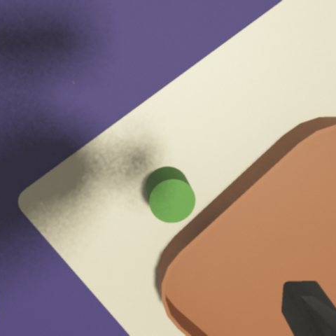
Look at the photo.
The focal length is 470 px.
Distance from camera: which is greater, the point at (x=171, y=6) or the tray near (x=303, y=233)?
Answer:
Measured from the camera, the farther of the point at (x=171, y=6) and the tray near (x=303, y=233) is the tray near (x=303, y=233).
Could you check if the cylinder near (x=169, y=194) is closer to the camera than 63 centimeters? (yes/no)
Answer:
Yes
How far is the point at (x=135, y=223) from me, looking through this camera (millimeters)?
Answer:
The z-distance from the camera to the point at (x=135, y=223) is 329 millimeters.
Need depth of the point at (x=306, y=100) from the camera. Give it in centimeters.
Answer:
Relative to the camera, the point at (x=306, y=100) sits at a depth of 31.9 centimeters.
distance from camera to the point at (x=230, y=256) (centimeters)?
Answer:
The estimated depth of the point at (x=230, y=256) from the camera is 34.2 centimeters.
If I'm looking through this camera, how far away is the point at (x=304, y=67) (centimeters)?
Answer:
Measured from the camera, the point at (x=304, y=67) is 31.2 centimeters away.
